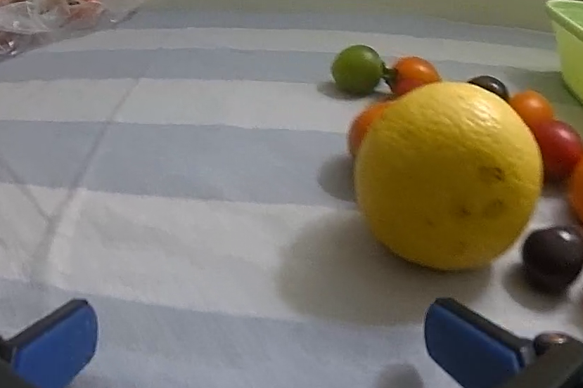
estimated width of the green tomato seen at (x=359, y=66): 2.8 cm
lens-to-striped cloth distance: 24.9 cm
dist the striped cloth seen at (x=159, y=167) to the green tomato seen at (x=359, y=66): 12.9 cm
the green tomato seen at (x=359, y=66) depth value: 29.4 cm
